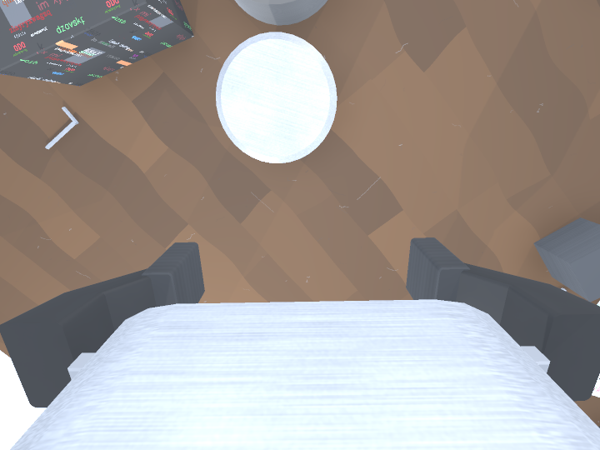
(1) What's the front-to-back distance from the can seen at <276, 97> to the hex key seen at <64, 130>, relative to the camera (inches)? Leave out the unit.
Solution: 5.1
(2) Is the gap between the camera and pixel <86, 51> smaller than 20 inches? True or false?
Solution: True
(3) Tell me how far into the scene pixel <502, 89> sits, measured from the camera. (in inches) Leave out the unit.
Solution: 10.3
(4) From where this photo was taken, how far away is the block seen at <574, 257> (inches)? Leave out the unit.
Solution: 10.4
